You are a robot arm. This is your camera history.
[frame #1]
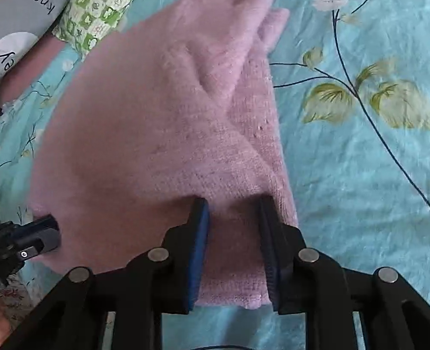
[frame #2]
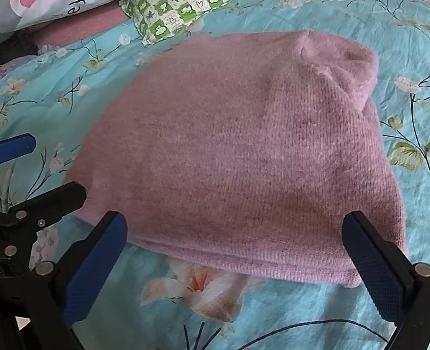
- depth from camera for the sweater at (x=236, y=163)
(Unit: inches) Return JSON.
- {"answer_in": 5.9}
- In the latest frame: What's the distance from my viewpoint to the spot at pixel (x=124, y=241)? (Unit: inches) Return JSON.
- {"answer_in": 4.4}
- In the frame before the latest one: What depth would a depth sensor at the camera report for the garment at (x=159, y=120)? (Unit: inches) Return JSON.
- {"answer_in": 5.8}
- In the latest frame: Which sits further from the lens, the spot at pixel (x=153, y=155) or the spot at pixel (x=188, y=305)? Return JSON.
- {"answer": "spot at pixel (x=153, y=155)"}
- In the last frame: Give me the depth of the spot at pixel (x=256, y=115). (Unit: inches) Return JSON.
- {"answer_in": 6.1}
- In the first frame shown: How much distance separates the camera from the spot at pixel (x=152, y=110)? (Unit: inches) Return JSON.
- {"answer_in": 6.1}
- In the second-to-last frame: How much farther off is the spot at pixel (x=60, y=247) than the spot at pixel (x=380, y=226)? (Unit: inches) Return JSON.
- {"answer_in": 3.3}
